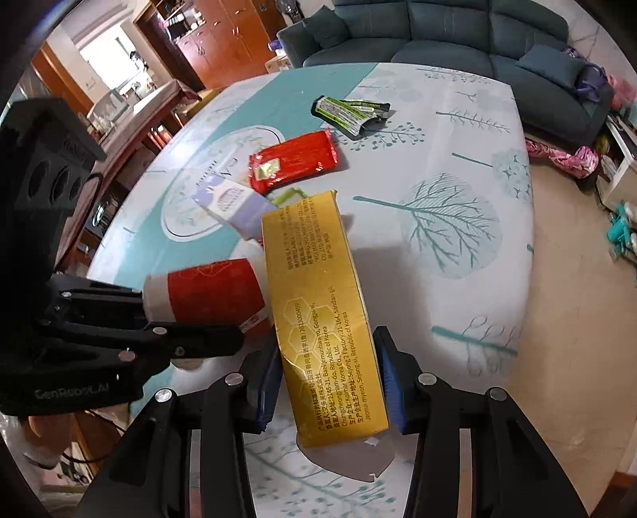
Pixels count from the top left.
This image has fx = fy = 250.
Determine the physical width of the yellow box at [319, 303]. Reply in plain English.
The span of the yellow box at [319, 303] from edge to edge is 3.9 centimetres.
